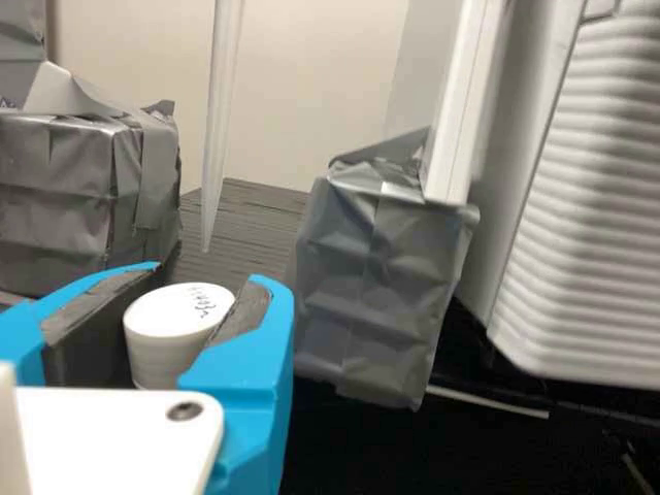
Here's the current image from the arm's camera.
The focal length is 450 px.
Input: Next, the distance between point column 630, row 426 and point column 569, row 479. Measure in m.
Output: Looks like 0.198 m.
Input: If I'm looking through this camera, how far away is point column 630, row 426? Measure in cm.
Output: Approximately 28.3 cm.
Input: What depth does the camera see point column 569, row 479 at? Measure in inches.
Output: 17.3 in from the camera.
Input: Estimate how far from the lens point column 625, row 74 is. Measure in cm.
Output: 18.7 cm.
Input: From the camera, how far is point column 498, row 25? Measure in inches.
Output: The camera is 8.3 in from point column 498, row 25.
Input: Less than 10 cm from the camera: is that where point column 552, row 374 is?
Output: no
